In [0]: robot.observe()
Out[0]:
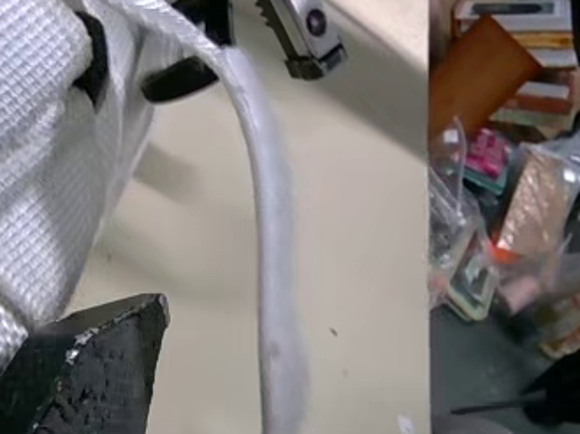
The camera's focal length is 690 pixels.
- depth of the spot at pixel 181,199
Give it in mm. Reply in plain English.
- The image puts the spot at pixel 181,199 at a depth of 182 mm.
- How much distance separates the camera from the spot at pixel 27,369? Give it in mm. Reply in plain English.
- The image puts the spot at pixel 27,369 at a depth of 71 mm.
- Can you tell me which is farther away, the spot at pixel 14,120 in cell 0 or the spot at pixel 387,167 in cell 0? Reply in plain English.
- Between the spot at pixel 14,120 in cell 0 and the spot at pixel 387,167 in cell 0, the greater distance from the camera belongs to the spot at pixel 387,167 in cell 0.
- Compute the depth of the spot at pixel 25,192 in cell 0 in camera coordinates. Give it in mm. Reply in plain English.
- The spot at pixel 25,192 in cell 0 has a depth from the camera of 80 mm.
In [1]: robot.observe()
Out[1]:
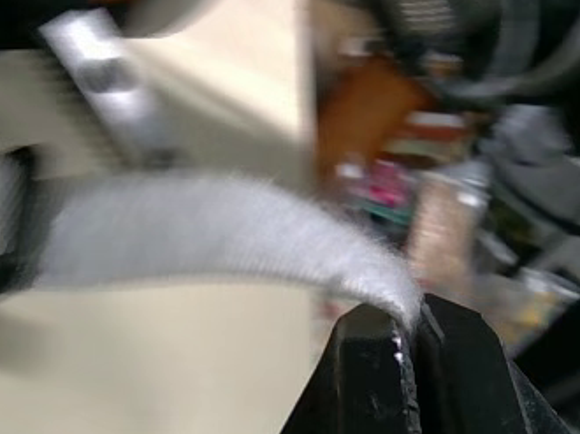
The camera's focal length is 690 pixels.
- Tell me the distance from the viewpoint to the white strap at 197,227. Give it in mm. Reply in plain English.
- The estimated depth of the white strap at 197,227 from the camera is 80 mm.
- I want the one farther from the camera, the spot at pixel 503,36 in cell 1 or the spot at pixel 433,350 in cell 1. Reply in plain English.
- Of the spot at pixel 503,36 in cell 1 and the spot at pixel 433,350 in cell 1, the camera is farther from the spot at pixel 503,36 in cell 1.
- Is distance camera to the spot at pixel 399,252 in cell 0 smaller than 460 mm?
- yes
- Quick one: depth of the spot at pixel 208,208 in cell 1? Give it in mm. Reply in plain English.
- Looking through the camera, the spot at pixel 208,208 in cell 1 is about 80 mm away.
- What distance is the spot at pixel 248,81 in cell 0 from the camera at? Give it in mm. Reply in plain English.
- As far as I can tell, the spot at pixel 248,81 in cell 0 is 94 mm from the camera.
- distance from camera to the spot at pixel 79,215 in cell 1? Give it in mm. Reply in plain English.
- The range from the camera to the spot at pixel 79,215 in cell 1 is 80 mm.
